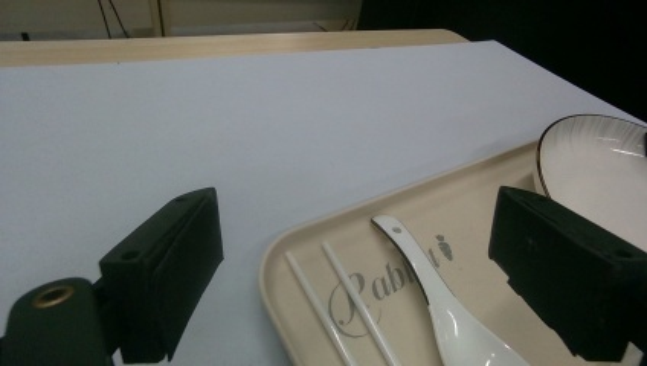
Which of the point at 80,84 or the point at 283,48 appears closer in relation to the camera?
the point at 80,84

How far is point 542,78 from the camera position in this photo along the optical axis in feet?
1.668

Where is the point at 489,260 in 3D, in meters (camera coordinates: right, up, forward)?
(0.111, -0.052, 0.222)

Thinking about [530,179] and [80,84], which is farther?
[530,179]

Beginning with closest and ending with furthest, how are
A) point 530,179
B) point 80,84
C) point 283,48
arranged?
1. point 80,84
2. point 530,179
3. point 283,48

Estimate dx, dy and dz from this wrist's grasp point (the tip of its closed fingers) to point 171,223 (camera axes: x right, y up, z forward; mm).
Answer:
(-44, -2, -40)

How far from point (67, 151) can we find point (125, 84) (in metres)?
0.089

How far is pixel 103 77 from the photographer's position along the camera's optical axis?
28.1 centimetres

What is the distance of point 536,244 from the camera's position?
3.10 inches

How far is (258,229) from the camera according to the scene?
20.5cm

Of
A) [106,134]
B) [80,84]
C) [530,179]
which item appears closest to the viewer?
[106,134]

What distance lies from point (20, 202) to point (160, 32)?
54.19 inches

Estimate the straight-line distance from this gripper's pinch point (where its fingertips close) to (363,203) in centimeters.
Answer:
11.0

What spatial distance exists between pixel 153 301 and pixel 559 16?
1254 mm

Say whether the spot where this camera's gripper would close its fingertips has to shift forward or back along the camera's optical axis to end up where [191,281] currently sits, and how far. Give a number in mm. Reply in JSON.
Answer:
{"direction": "back", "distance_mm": 37}

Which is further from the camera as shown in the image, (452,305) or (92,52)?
(92,52)

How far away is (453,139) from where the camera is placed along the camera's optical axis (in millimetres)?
328

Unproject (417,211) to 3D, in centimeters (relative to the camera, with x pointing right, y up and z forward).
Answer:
(6.7, -2.0, 23.9)

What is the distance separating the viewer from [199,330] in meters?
0.157

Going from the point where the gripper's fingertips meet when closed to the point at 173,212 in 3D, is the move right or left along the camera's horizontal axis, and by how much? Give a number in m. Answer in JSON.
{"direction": "left", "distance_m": 0.045}

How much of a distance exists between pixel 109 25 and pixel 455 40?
4.024ft

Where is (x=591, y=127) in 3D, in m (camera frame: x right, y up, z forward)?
(0.236, 0.049, 0.290)

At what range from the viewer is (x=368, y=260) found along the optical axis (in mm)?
201

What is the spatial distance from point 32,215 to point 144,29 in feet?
4.494

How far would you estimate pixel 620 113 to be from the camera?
46.2 cm

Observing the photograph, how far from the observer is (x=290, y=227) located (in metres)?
0.193

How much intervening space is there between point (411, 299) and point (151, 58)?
0.355 m
